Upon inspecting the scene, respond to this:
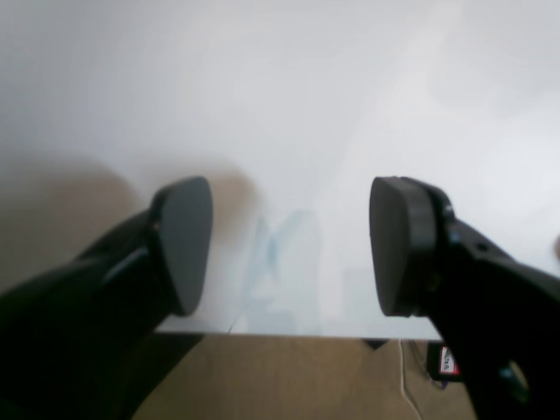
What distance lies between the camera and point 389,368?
3.171 ft

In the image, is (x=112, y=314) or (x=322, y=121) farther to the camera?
(x=322, y=121)

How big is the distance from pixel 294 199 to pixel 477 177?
0.094 meters

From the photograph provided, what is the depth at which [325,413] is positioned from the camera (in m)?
1.016

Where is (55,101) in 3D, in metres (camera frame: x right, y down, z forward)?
(-0.120, -0.058, 0.182)

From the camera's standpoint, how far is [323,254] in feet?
0.571

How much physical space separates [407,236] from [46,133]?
19.7 cm

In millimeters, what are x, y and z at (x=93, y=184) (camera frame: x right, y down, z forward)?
(-102, -14, 185)

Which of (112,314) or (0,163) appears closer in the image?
(112,314)

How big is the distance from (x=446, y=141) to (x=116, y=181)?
0.174 m

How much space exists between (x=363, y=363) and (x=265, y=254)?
0.952 metres

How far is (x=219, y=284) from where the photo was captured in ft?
0.599

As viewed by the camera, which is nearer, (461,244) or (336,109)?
(461,244)

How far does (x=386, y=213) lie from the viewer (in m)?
0.090

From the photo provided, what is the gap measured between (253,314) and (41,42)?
0.184m

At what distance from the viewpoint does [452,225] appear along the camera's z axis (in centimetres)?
7.3

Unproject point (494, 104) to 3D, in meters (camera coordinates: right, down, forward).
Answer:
(0.106, -0.052, 0.156)

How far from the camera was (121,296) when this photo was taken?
0.071 metres

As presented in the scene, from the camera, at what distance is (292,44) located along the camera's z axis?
0.540ft

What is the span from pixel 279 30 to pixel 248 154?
0.208ft

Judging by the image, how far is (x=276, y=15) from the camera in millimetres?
164
